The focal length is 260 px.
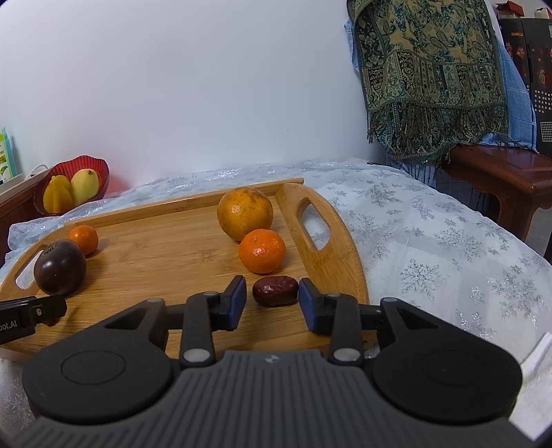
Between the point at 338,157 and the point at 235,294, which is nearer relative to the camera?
the point at 235,294

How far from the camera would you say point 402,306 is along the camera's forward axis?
0.083 meters

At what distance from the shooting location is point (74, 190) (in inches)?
16.70

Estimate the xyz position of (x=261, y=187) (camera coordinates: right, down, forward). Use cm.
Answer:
(-1.5, -4.2, 33.5)

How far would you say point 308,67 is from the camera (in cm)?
57.9

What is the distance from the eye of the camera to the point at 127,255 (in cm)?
24.3

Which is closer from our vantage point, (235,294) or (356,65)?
(235,294)

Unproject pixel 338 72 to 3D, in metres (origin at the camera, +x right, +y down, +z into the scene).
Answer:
(0.175, -0.396, 0.593)

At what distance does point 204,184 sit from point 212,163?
0.198m

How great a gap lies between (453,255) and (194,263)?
245mm

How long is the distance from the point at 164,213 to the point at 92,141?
1.565 ft

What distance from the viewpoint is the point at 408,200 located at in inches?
12.49

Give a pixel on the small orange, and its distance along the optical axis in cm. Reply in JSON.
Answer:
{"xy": [262, 250], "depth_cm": 18.9}

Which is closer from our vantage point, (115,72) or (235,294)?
(235,294)

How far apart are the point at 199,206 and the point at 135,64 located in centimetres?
49.6

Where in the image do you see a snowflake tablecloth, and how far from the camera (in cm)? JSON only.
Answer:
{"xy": [431, 248], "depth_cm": 21.6}

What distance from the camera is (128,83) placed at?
523mm

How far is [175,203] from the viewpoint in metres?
0.325

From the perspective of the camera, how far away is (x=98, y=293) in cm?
18.9
